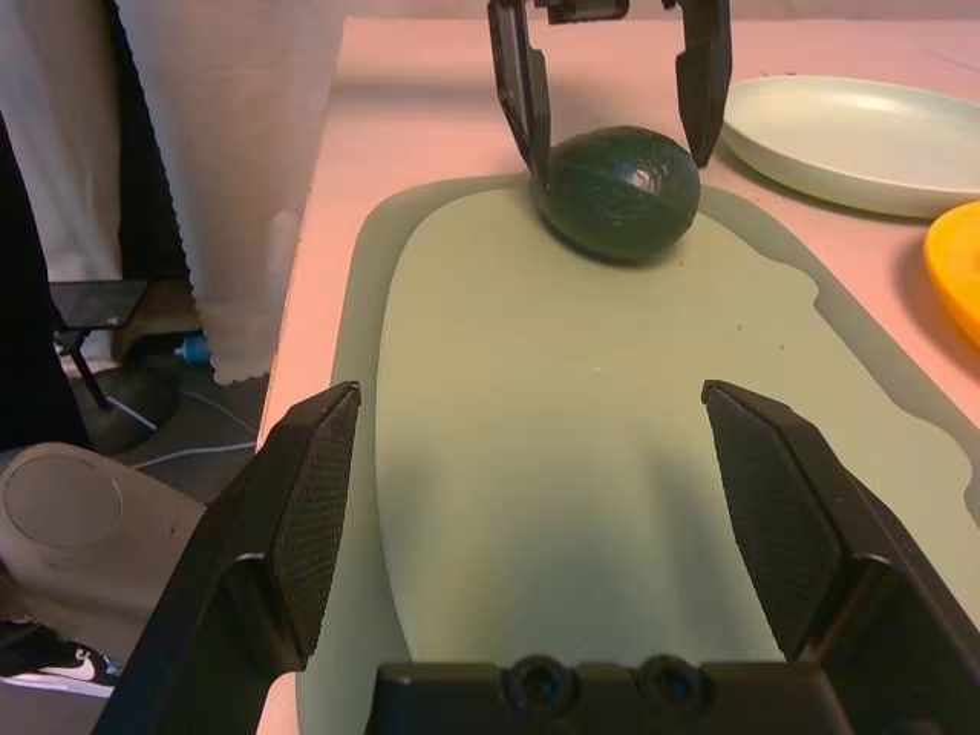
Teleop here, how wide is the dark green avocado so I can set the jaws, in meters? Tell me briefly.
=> About 0.072 metres, judging by the image.
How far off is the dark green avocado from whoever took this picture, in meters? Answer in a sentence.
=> I'd estimate 0.268 metres.
